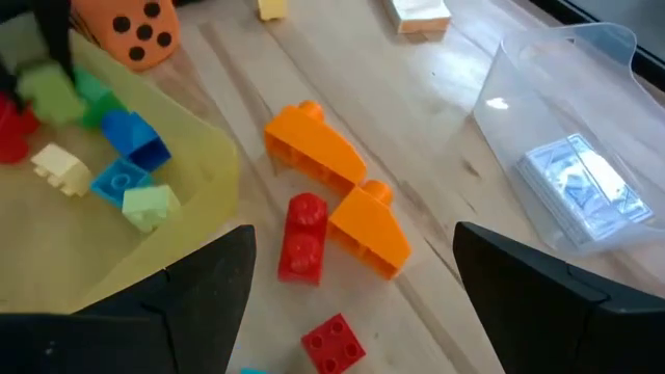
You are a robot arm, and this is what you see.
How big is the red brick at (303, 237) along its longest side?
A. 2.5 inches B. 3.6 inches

A

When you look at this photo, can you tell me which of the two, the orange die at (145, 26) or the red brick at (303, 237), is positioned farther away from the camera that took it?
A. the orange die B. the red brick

A

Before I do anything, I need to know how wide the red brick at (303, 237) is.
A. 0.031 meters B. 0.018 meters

A

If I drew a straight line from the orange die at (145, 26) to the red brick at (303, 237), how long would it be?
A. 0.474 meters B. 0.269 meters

B

